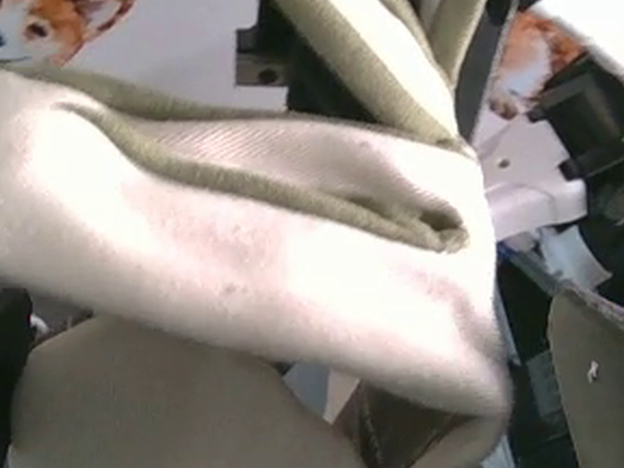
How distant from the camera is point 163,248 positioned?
113 mm

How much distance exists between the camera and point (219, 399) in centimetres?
13.3

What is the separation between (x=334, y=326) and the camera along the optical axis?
11.9 cm

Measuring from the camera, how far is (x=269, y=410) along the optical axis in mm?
136

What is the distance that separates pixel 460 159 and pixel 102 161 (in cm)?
7.3

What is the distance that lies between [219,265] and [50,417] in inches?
1.78

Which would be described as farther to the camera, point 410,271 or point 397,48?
point 397,48

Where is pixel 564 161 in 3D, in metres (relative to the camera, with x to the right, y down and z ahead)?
(0.150, -0.044, 0.509)

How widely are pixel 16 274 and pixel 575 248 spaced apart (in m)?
1.48

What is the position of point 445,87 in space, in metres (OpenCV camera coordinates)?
(0.028, -0.031, 0.182)

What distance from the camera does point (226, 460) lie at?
13.4cm

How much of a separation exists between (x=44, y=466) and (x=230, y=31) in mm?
688

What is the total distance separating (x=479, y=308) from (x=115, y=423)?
0.06m

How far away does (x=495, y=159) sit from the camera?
0.52 metres

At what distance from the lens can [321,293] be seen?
0.12 m

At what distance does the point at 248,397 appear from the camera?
0.13m

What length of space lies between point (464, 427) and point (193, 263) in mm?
49

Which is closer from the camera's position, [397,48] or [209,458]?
[209,458]

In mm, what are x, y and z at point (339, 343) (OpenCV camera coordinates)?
(4, 15, 119)

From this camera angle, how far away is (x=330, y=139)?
140mm
